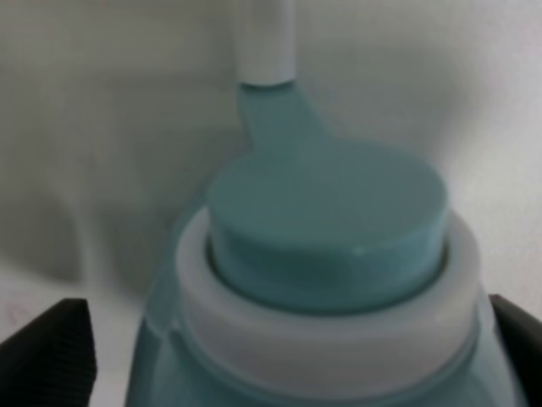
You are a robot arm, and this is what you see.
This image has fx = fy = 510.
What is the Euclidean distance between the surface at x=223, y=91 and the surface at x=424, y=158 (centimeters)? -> 4.5
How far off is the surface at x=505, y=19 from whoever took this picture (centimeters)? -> 9.8
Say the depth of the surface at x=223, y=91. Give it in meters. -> 0.104
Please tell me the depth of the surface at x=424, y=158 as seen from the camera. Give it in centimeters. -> 11.2
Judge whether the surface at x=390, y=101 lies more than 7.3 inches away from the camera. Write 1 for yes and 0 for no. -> 0
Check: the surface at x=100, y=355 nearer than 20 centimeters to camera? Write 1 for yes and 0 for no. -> 1
